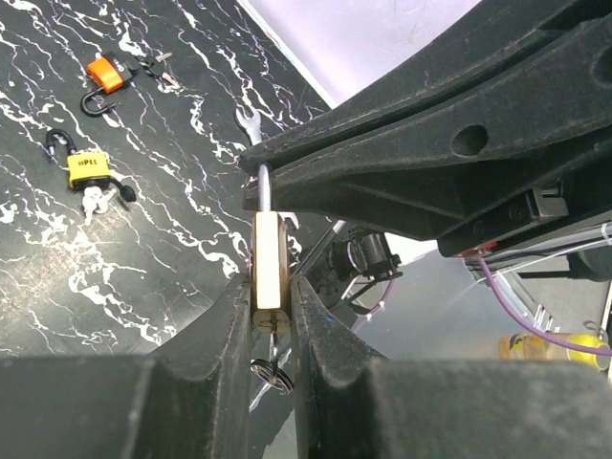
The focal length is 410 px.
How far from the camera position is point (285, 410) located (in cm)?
57.4

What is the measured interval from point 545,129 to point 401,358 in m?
0.674

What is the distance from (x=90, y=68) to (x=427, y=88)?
1.833 feet

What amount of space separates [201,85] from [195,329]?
625mm

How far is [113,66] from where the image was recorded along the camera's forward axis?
1.807 feet

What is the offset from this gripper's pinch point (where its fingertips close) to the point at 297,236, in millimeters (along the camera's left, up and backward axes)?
(2, 8, -516)

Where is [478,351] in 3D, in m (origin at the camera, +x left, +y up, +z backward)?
(-0.336, -0.239, -0.826)

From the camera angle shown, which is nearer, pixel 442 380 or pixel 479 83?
pixel 442 380

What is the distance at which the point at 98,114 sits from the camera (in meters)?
0.542

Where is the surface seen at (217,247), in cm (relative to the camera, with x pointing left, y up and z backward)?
(12.8, -2.5, -58.7)

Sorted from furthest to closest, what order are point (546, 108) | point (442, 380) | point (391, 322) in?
1. point (391, 322)
2. point (546, 108)
3. point (442, 380)

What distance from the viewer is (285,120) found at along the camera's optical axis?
718 mm

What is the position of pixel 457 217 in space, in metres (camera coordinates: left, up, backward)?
(-0.053, 0.004, -0.150)

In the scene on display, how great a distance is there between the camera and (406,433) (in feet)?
0.099

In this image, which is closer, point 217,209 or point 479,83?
point 479,83

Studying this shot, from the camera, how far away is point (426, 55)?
12.2 centimetres

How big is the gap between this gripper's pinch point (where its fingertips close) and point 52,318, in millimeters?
421

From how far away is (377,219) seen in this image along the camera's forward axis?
163mm

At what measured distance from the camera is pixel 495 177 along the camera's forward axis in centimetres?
13.2

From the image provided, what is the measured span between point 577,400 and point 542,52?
93mm

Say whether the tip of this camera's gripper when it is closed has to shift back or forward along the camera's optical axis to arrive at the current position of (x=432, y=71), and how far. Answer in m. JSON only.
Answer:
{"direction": "back", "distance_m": 0.029}

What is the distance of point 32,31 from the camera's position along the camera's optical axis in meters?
0.525

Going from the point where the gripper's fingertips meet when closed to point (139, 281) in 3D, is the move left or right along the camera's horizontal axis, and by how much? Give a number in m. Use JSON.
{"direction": "left", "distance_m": 0.202}

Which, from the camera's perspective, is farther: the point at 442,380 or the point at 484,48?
the point at 484,48

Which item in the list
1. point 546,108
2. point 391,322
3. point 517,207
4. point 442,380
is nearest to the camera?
point 442,380

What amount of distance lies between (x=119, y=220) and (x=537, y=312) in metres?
0.912

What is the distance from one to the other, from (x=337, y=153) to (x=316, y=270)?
538 millimetres
